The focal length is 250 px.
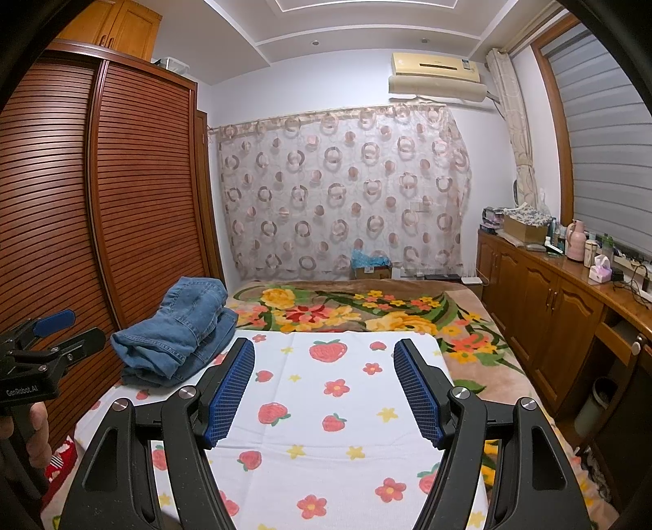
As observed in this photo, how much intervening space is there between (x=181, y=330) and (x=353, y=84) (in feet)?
7.556

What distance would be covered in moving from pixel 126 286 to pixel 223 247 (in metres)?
1.622

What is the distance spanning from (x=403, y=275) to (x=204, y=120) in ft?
7.764

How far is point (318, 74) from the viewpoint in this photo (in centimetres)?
172.5

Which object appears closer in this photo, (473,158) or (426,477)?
(426,477)

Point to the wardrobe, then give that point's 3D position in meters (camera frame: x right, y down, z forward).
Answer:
(122,204), at (-0.813, -0.312, 0.754)

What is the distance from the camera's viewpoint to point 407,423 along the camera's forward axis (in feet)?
1.025

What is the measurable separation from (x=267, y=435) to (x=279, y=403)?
0.066 meters

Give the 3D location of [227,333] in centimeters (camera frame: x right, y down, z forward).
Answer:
(-21.3, 11.6, 52.9)

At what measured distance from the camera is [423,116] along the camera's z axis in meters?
1.713

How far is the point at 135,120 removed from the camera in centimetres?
70.4

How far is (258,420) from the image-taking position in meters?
0.327

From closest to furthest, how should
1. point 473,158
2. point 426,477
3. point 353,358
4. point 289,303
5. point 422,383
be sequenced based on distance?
point 422,383 < point 426,477 < point 353,358 < point 289,303 < point 473,158

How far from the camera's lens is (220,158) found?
207.0cm

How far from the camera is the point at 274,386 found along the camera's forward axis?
0.398 meters

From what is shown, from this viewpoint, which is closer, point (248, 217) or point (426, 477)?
point (426, 477)

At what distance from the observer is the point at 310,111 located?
185.5 centimetres

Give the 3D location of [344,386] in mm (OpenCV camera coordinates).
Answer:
(35, 174, 392)
